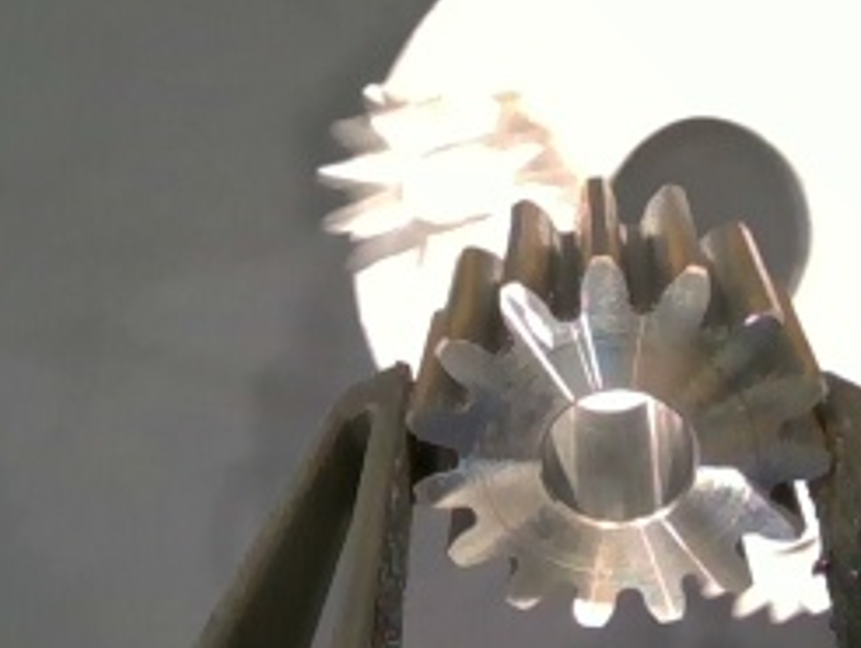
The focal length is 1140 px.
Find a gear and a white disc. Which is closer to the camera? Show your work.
Gear: pixel (621, 390), depth: about 10.7 cm
White disc: pixel (719, 1), depth: about 22.7 cm
Compare the depths: 10.7 < 22.7
Closer: gear
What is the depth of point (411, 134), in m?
0.201
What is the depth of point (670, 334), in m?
0.106
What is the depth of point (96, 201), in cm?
23.1
